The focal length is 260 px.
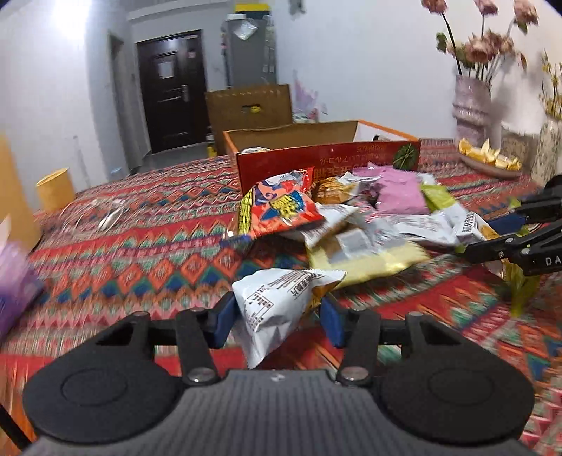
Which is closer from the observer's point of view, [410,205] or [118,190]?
[410,205]

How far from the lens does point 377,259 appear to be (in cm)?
19.3

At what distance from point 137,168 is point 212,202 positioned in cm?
378.9

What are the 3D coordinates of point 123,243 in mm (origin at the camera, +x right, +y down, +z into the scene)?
(-200, 13, 295)

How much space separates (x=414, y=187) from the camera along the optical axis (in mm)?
313

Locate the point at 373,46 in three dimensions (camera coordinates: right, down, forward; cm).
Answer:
(50.7, -100.7, 107.5)

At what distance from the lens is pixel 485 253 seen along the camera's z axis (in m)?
0.168

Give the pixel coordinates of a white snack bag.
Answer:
(281, 298)

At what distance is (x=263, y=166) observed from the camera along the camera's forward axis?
0.354 meters

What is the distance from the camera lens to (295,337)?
0.176m

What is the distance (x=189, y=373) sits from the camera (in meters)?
0.059

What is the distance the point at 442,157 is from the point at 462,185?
190 millimetres

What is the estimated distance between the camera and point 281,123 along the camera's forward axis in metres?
1.159

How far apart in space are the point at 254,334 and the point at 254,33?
3.196 m

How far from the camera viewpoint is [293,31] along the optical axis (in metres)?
1.900

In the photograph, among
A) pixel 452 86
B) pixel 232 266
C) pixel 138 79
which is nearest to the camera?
pixel 232 266

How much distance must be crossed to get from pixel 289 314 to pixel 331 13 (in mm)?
1955

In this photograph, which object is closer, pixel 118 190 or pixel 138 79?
pixel 118 190
